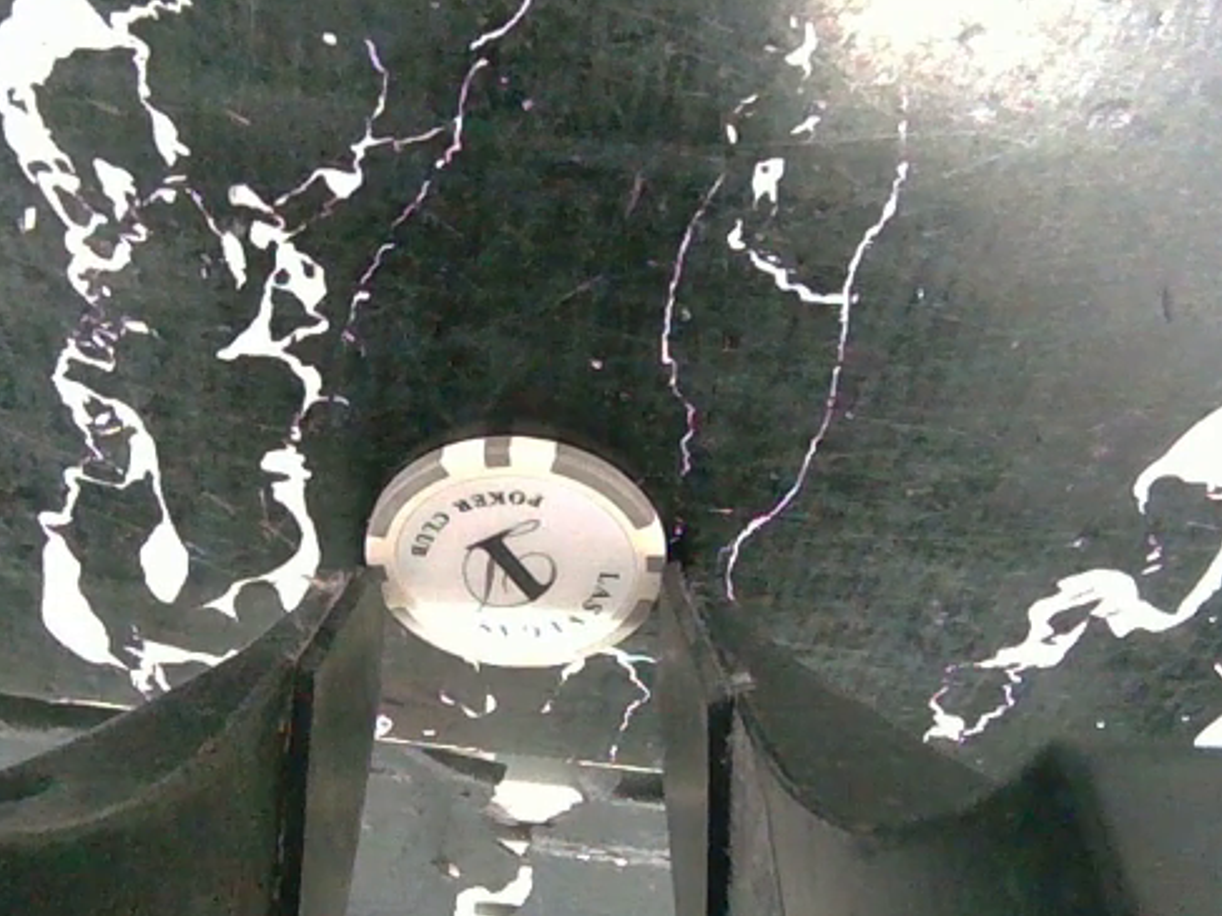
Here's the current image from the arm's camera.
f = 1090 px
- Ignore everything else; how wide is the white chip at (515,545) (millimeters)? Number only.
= 39
